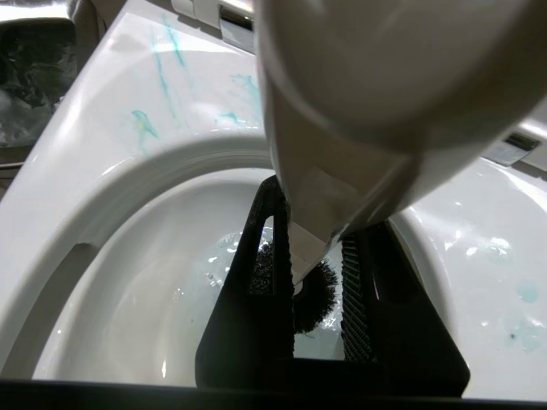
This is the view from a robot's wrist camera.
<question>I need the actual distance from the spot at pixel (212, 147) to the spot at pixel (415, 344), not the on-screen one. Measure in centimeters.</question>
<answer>23.9 centimeters</answer>
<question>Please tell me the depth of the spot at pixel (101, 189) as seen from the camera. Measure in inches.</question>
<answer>10.5 inches</answer>
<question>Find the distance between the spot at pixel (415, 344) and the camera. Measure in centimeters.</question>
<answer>6.9 centimeters</answer>
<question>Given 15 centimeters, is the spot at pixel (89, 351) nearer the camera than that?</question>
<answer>No</answer>
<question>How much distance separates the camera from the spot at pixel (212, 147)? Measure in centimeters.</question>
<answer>28.4 centimeters</answer>
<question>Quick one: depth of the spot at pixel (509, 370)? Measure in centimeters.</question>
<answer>23.1 centimeters</answer>
